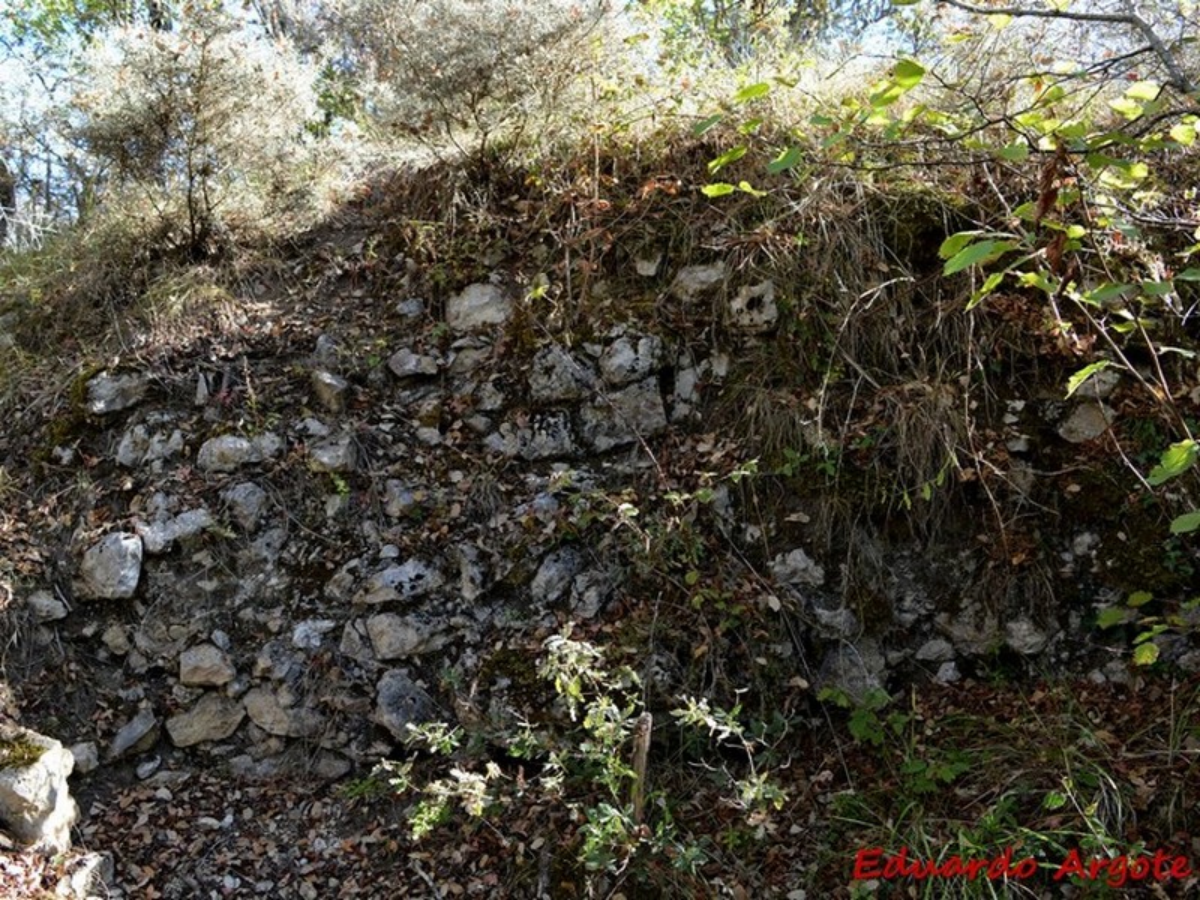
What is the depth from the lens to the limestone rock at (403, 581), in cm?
357.6
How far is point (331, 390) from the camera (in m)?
4.094
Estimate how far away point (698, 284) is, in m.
3.977
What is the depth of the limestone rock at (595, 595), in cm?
341.2
